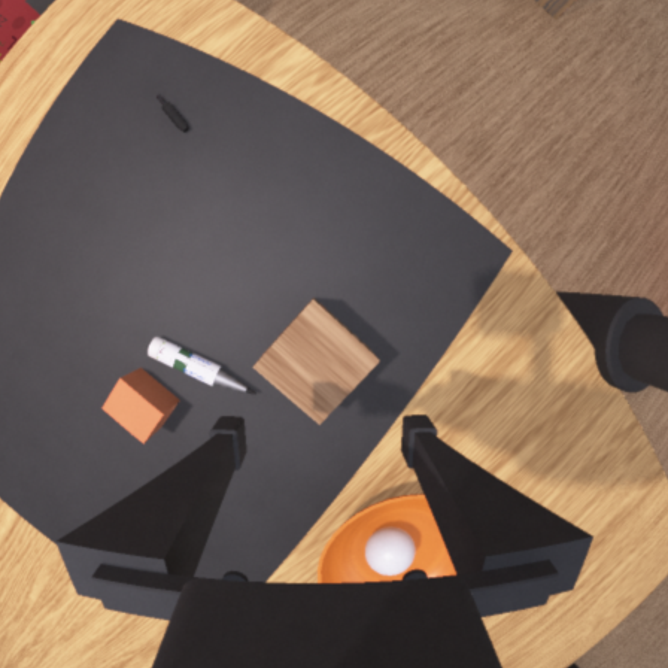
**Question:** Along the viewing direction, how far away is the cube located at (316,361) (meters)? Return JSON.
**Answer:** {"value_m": 0.252}

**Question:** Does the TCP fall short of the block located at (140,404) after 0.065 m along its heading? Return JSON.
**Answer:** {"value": true}

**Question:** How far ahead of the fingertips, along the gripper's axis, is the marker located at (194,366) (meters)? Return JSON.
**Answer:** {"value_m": 0.134}

